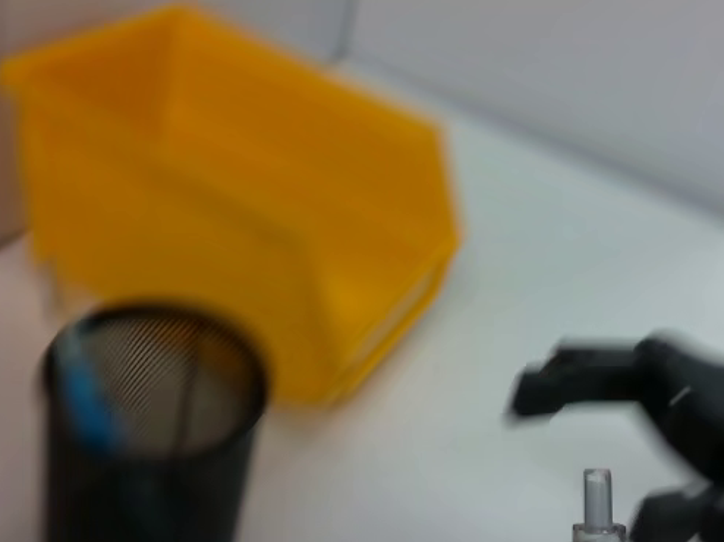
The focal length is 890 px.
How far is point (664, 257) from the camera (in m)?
0.704
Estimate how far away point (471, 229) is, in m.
0.677
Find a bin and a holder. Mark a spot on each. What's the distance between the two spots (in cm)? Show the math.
Bin: at (236, 242), depth ≈ 40.8 cm
Holder: at (153, 482), depth ≈ 30.0 cm
Gap across the image ≈ 8.8 cm
Depth gap = 40.8 - 30.0 = 10.8 cm
Straight-line distance = √(gap across the image² + depth gap²) = √(8.8² + 10.8²) = 13.9 cm
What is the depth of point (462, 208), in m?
0.697
